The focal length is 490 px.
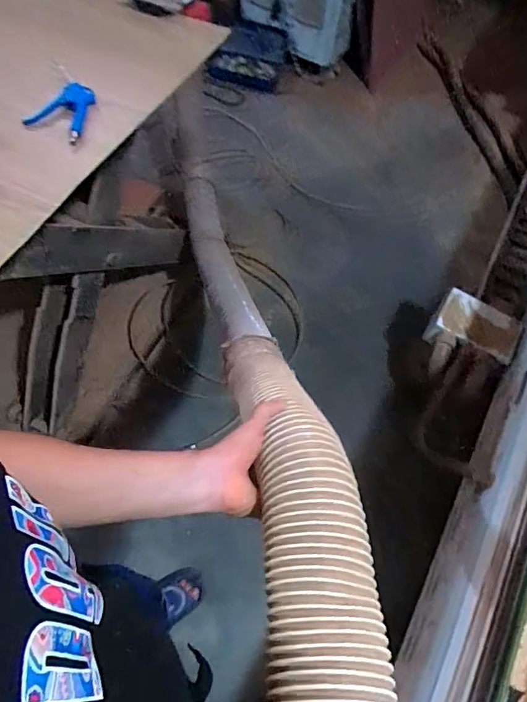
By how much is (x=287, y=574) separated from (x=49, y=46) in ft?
3.69

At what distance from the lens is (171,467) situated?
1.637 feet

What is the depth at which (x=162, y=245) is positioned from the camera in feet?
4.80

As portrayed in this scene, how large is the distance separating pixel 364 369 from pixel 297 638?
101.5cm

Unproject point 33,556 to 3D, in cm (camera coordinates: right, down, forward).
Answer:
(-13.0, 11.6, 27.5)

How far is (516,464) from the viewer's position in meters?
1.18

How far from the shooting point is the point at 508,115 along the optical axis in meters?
2.46

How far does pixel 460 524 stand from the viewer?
123.6 centimetres

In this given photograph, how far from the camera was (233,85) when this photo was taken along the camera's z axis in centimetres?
201.0

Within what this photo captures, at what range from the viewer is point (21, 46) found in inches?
34.32

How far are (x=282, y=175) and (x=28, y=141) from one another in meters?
1.46

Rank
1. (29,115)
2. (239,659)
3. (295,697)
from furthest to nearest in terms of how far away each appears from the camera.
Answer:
(239,659)
(295,697)
(29,115)

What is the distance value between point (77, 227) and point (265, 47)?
1275mm

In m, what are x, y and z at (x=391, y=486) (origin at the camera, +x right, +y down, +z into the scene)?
(0.467, 0.494, 1.782)

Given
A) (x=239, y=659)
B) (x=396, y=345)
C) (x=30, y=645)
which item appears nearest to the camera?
(x=30, y=645)

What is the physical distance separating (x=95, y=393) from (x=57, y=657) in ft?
4.31

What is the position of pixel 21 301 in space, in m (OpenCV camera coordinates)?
(-0.647, -0.131, 1.302)

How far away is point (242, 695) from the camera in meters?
1.24

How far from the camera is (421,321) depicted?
1.75 m

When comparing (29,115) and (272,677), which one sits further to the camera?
(272,677)

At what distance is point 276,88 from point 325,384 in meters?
1.38

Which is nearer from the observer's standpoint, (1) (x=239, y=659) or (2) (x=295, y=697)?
(2) (x=295, y=697)

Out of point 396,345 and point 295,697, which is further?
point 396,345
